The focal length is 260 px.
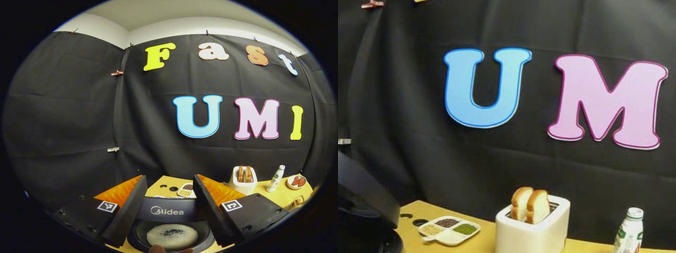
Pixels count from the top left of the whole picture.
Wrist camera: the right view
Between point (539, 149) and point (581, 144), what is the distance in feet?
0.452

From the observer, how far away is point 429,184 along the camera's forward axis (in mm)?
906

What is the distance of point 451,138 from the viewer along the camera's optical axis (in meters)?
0.915

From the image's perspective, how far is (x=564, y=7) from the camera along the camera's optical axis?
0.790m

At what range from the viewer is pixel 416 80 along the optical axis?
953mm

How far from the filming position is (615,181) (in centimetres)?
72.9

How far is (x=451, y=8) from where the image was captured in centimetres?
92.9

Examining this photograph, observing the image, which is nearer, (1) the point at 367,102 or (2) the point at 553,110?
(2) the point at 553,110

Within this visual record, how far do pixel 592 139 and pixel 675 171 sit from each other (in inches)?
12.02

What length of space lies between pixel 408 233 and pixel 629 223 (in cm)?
63.5

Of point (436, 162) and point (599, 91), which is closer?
point (599, 91)

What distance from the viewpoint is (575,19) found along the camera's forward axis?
77.7 centimetres

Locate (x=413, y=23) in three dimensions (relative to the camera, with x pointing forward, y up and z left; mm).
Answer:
(987, 517, 441)

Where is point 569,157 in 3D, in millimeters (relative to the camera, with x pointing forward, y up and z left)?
(782, -115, -197)

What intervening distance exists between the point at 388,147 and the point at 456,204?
369mm

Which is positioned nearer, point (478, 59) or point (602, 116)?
point (602, 116)

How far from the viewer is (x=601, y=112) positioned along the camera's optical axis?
29.45 inches

